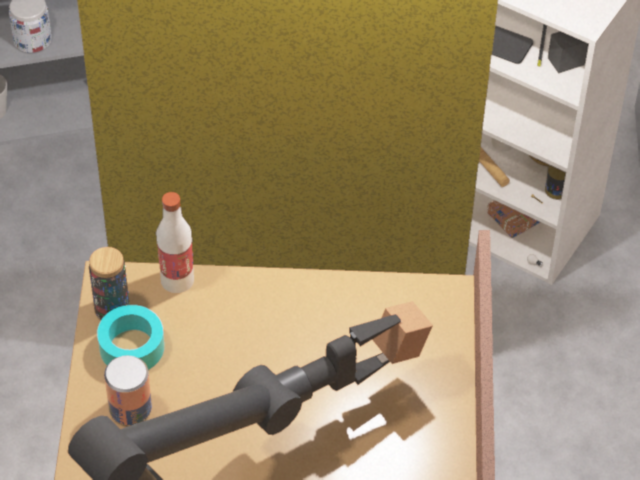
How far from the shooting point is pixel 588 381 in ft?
13.560

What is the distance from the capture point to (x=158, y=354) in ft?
10.880

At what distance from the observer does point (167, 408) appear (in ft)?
10.737

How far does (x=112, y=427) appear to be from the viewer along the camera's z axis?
108.17 inches

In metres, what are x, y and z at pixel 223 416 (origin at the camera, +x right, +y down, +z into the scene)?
(-0.150, 0.275, 2.960)

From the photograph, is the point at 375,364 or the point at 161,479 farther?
the point at 375,364

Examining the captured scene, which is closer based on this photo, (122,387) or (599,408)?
(122,387)

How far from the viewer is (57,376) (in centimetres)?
412.4

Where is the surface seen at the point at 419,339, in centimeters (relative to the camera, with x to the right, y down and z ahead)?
(16.7, 16.7, 320.2)

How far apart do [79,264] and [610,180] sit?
4.125 feet

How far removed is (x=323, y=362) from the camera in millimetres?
3145

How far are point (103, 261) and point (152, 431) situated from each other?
0.545 meters

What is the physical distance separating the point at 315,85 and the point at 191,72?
0.741ft

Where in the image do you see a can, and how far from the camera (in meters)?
(128, 390), 3.166 meters

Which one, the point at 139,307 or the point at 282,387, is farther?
the point at 139,307

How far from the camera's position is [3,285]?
4274 mm

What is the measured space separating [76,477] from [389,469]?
1.723 ft

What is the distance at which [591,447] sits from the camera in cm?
403.0
